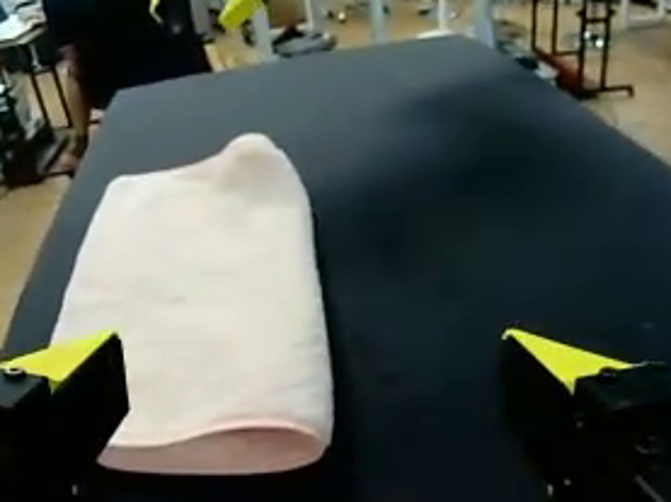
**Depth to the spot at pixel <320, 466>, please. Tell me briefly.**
Maybe 1.0 feet.

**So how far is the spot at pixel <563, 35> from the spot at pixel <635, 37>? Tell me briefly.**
Best guess: 2.4 feet.

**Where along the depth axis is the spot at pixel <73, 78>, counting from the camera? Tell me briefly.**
6.2 feet.

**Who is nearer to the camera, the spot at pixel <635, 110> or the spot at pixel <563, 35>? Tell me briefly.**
The nearer one is the spot at pixel <635, 110>.

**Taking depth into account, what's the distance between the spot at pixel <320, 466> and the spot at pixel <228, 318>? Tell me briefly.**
That's roughly 0.4 feet.

